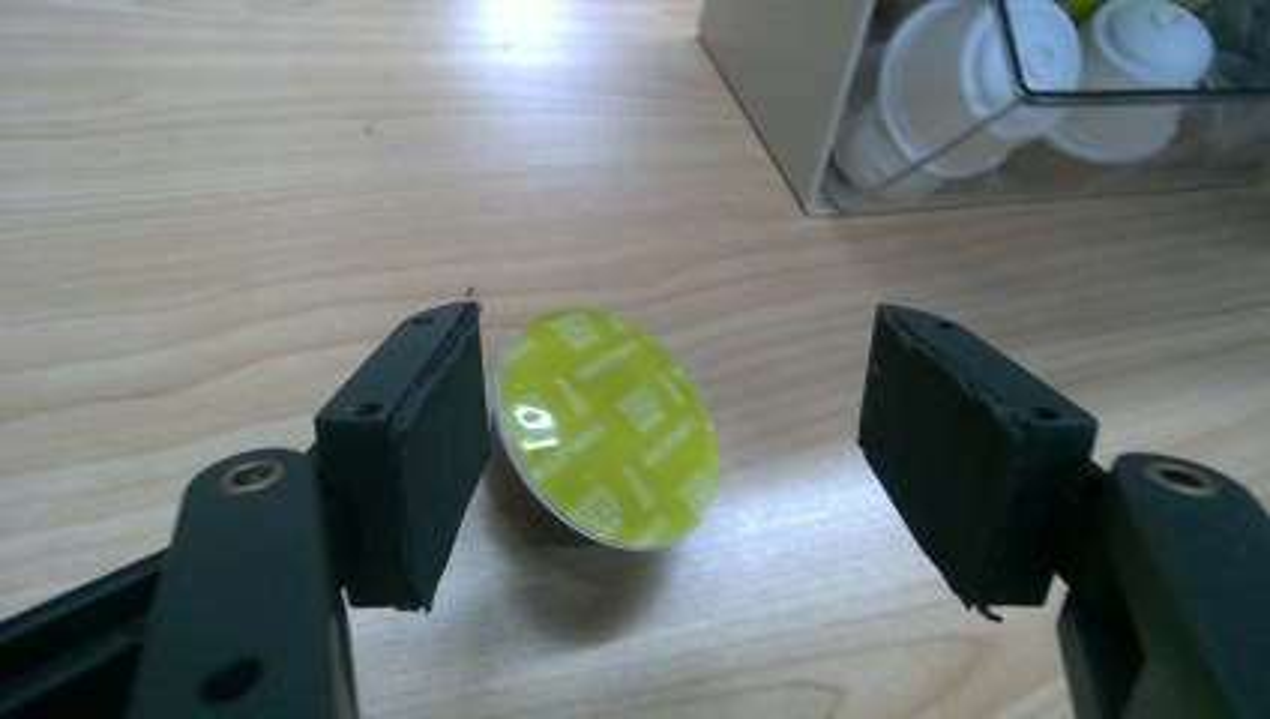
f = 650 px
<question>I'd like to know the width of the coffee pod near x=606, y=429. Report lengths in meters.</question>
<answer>It measures about 0.052 meters.</answer>
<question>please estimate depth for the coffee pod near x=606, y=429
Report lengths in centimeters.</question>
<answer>Close to 13.0 centimeters.</answer>
